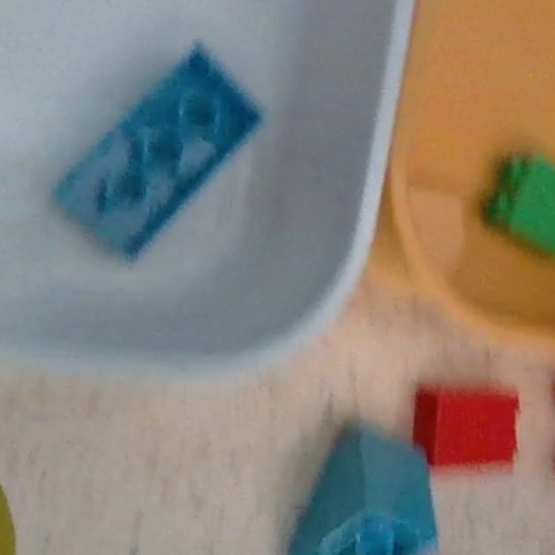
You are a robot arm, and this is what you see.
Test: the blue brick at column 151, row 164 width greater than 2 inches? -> No.
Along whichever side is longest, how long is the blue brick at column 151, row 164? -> 2.5 inches.
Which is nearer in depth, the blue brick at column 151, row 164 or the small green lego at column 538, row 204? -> The blue brick.
